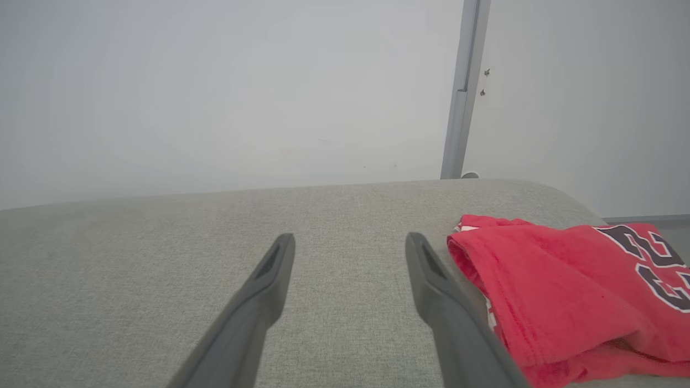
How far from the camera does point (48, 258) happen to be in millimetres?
315

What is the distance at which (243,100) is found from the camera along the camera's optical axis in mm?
521

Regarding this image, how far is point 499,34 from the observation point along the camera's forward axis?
1.726 ft

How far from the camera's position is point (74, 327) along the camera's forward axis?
0.742 ft

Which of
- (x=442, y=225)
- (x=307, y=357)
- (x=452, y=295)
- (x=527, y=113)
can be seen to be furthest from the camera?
(x=527, y=113)

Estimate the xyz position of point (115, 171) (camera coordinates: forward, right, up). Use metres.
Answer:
(0.569, -0.491, 0.047)

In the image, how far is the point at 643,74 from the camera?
1.908ft

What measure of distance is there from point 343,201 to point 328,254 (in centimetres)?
10.9

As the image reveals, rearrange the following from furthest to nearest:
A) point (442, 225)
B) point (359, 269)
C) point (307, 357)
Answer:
point (442, 225) → point (359, 269) → point (307, 357)

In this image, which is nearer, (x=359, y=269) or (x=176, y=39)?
(x=359, y=269)

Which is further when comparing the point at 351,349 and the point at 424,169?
the point at 424,169

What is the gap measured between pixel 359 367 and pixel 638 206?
101.7 centimetres

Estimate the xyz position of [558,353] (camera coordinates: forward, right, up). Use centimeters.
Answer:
(16.1, 13.0, -9.7)

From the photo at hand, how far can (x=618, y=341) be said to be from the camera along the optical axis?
0.181 metres

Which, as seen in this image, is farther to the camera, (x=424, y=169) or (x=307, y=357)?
(x=424, y=169)

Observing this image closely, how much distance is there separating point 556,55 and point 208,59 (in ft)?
2.265

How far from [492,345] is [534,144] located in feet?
2.401

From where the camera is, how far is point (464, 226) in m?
0.289

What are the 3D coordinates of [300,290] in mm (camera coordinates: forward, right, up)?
(249, -40, -88)

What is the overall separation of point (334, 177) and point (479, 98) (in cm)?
35.7

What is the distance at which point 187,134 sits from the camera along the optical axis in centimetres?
54.4

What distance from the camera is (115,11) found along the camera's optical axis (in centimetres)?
42.8

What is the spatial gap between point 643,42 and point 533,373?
31.08 inches
